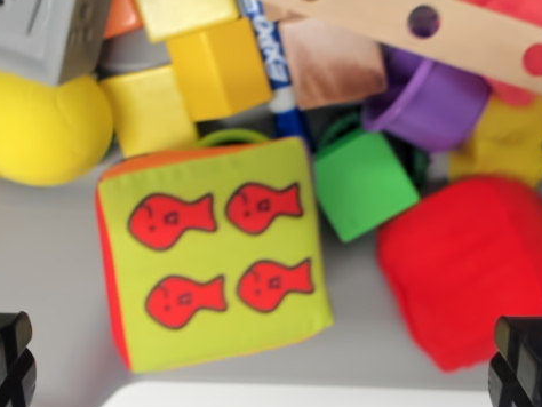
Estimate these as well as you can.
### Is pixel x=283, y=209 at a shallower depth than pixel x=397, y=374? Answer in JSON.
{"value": true}

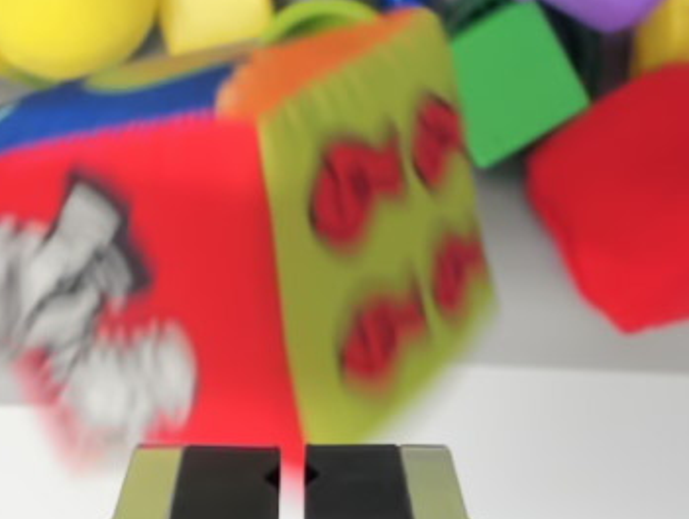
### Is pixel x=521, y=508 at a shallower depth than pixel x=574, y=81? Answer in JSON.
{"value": false}

